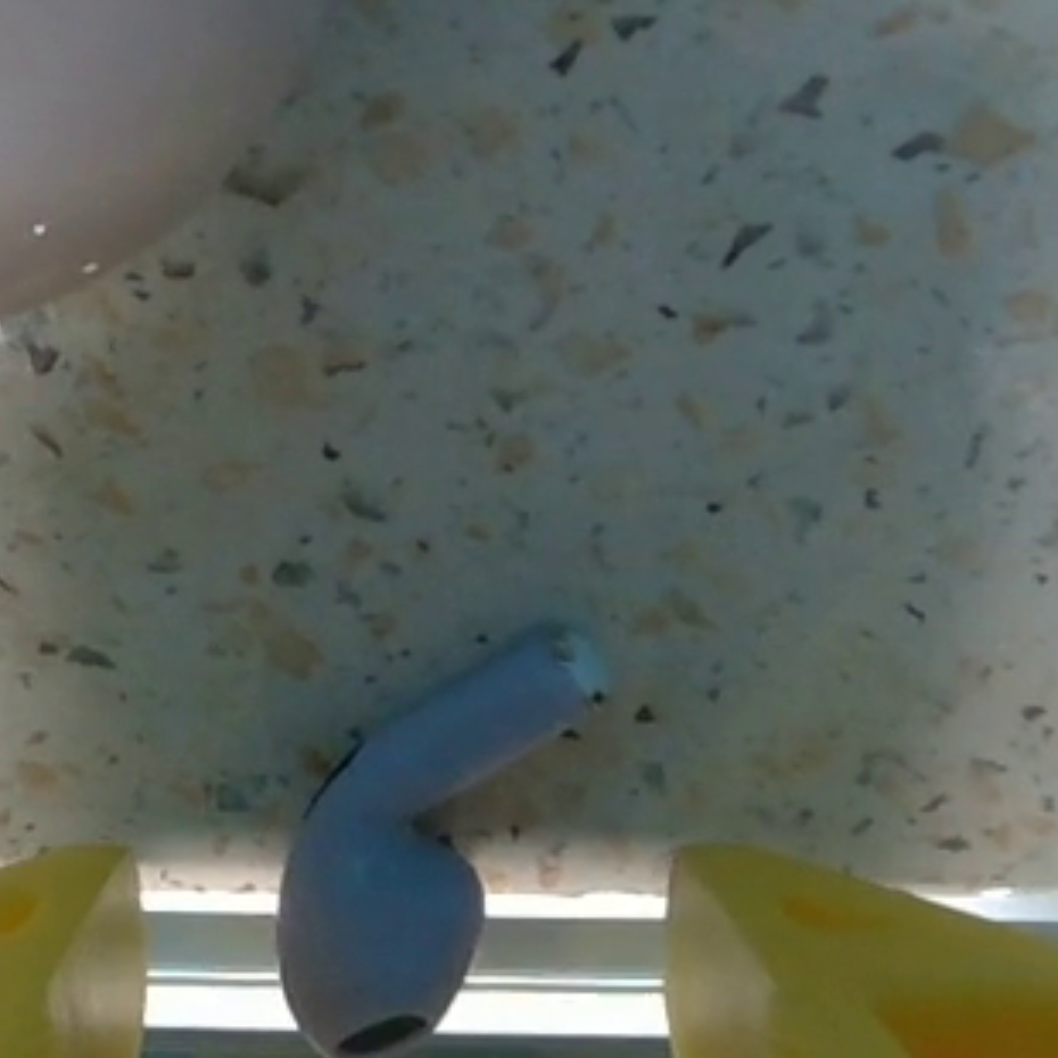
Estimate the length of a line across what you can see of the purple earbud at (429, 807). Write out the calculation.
Actual span ≈ 3.0 cm
Edges: (311, 1043), (510, 646)
Span in pixels = √((510 − 311)² + (1043 − 646)²) = 444 px
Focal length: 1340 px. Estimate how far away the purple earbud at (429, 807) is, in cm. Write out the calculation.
Depth = focal length × actual span ÷ span in pixels = 1340 × 3.0 ÷ 444 = 9.1 cm
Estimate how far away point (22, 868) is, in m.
0.086
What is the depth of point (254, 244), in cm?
7.8
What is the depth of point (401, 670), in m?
0.092
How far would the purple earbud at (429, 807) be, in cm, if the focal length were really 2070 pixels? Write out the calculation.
Depth = focal length × actual span ÷ span in pixels = 2070 × 3.0 ÷ 444 = 14.0 cm
